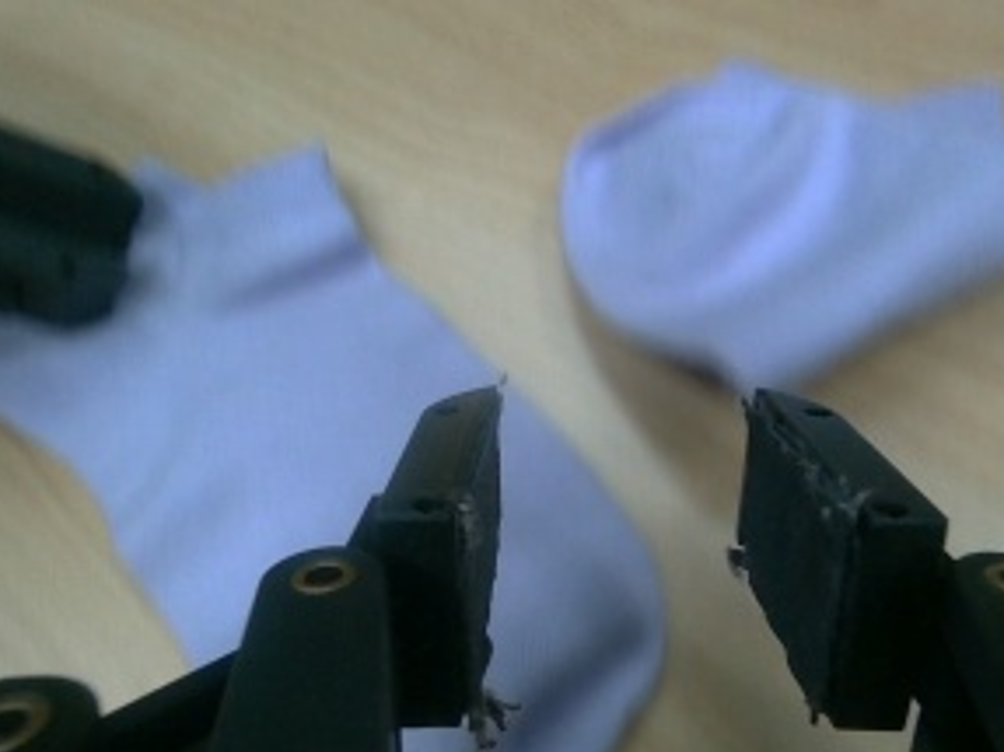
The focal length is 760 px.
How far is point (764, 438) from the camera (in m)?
0.094
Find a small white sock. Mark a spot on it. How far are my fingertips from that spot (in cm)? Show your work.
Where the fingertips would meet: at (608, 463), depth ≈ 11.2 cm
Small white sock: at (788, 211), depth ≈ 16.0 cm
Ahead = object depth - fingertip depth = 16.0 - 11.2 = 4.8 cm
Right of the fingertips ≈ 4.2 cm
Down from the fingertips ≈ -5.0 cm
Distance = √(ahead² + right² + down²) = √(4.8² + 4.2² + (-5.0)²) = 8.1 cm
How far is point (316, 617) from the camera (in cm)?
6.5
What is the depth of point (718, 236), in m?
0.164
